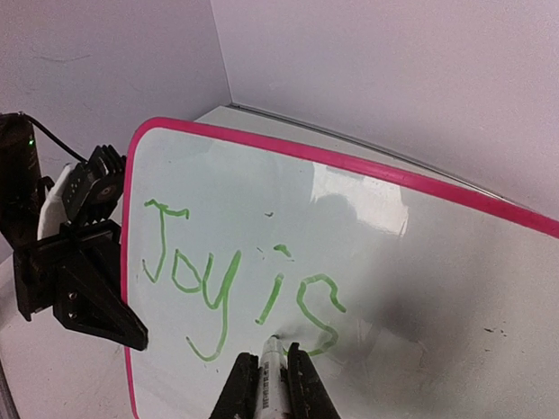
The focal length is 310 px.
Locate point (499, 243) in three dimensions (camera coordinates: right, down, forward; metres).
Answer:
(0.081, 0.012, 0.095)

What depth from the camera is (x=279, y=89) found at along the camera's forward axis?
2.228ft

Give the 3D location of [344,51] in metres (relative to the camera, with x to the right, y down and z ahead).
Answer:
(0.119, -0.287, 0.509)

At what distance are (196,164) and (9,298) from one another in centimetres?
52.3

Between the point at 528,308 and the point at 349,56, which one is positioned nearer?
the point at 528,308

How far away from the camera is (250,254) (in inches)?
5.49

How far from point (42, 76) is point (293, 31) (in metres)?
0.495

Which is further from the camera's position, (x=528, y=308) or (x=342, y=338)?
(x=342, y=338)

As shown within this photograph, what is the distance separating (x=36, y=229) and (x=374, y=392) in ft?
0.862

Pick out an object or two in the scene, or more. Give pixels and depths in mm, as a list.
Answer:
- marker [271,378]: 79 mm

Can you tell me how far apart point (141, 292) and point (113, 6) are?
0.596 meters

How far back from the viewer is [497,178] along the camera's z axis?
0.442 metres

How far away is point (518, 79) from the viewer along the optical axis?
33.0 centimetres

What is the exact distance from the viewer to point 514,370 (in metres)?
0.093

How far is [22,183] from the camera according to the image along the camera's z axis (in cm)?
19.5

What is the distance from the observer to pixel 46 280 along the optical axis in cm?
16.8

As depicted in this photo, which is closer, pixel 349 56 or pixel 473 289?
pixel 473 289

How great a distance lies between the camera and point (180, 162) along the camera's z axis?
0.488 ft
